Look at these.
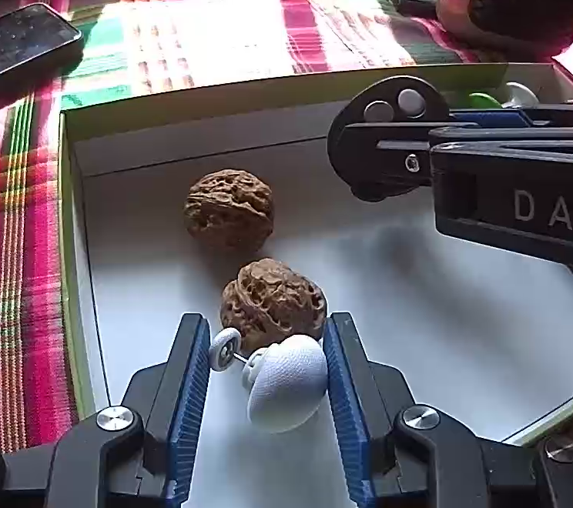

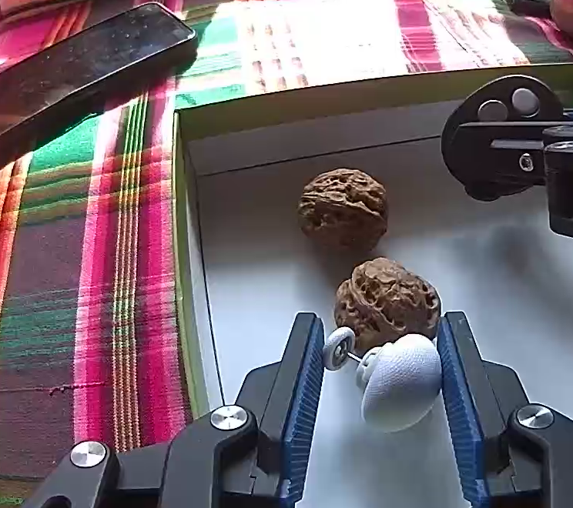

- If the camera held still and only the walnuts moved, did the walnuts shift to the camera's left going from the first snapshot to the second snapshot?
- No.
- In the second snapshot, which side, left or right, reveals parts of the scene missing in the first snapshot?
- Left.
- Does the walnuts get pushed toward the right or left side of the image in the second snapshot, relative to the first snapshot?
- Right.
